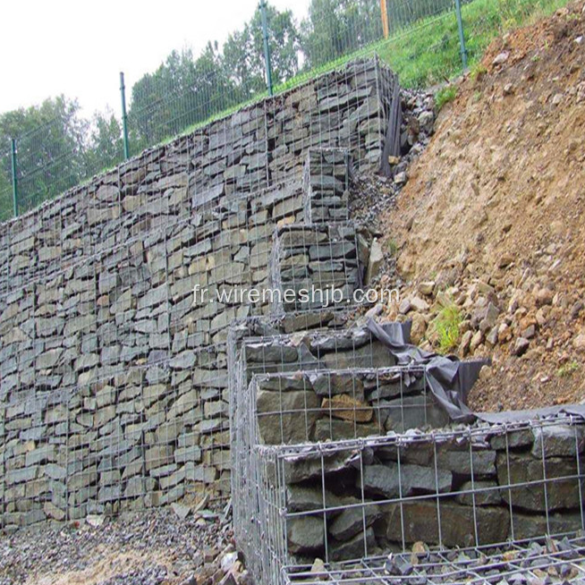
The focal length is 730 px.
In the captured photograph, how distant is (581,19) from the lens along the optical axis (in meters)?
7.44

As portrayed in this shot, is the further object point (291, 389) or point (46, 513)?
point (46, 513)

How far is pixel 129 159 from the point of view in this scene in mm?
11583

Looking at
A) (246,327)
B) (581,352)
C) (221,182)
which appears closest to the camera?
(581,352)

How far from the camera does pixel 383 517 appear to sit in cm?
350

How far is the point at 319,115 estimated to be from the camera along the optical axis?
919 centimetres

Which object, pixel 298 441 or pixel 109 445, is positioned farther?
pixel 109 445

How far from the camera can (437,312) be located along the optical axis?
5.97 m

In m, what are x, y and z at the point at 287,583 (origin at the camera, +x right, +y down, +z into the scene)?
(-0.02, 1.25, 3.11)

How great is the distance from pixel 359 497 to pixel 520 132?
15.6ft

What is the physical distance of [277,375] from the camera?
178 inches

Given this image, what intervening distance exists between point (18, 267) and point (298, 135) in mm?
6175

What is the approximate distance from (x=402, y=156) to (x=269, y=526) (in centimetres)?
616

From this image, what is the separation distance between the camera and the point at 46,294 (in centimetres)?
1120

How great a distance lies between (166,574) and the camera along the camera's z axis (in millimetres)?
5688

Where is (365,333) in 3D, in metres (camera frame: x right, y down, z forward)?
(0.54, 0.30, 5.36)

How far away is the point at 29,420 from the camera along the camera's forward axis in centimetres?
1042

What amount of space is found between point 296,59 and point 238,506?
8475mm

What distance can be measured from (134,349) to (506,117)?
525 centimetres

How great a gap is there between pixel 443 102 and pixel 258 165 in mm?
2484

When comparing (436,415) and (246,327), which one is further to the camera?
(246,327)

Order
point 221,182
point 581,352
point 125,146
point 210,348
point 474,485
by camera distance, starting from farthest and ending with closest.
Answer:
point 125,146 > point 221,182 > point 210,348 > point 581,352 > point 474,485

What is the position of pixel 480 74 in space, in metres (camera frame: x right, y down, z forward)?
(2.20, -2.55, 8.51)
